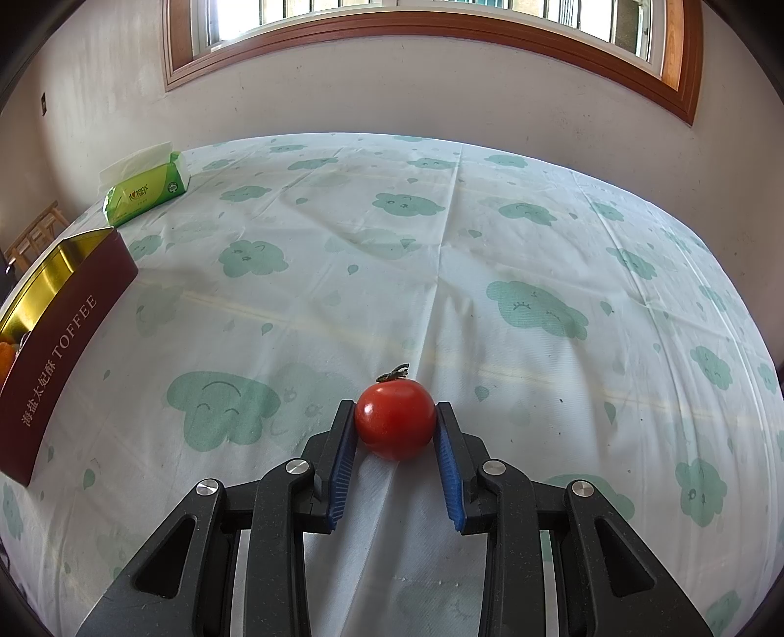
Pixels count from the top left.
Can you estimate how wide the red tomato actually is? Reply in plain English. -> 1.2 inches or so.
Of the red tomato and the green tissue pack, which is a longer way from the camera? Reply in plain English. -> My answer is the green tissue pack.
